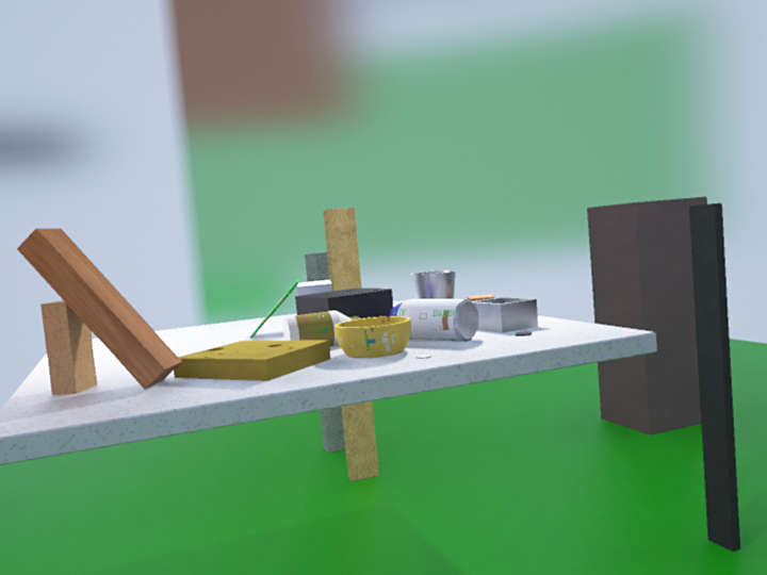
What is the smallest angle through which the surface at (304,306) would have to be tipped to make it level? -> 90 degrees.
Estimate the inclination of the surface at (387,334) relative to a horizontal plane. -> 83 degrees.
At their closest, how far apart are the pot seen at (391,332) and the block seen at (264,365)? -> 1.3cm.
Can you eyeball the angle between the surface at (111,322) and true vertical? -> 1 degree.
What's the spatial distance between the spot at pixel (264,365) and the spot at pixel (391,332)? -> 19.4cm.
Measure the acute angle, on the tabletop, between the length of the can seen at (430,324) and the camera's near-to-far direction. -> 48 degrees.
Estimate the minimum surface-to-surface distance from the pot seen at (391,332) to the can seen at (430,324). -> 3.1cm.
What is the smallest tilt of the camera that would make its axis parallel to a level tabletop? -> 4 degrees.
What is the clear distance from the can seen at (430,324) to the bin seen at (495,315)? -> 5.0cm.
